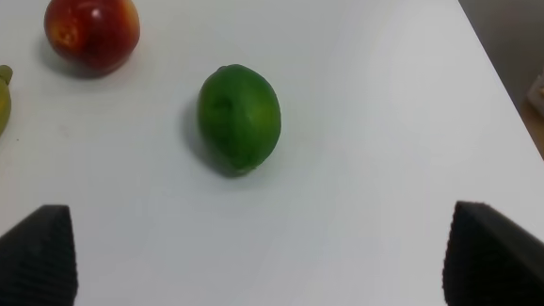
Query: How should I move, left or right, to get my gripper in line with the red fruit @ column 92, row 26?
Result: From the hand's current position, the red fruit @ column 92, row 26 is to the left.
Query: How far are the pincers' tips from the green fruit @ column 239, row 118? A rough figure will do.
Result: Measured from the fingertips, the green fruit @ column 239, row 118 is 30 cm away.
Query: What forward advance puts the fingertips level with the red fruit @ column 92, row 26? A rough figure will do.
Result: Ignoring sideways offset, the red fruit @ column 92, row 26 is ahead of the fingertips along the tool axis by 37 cm.
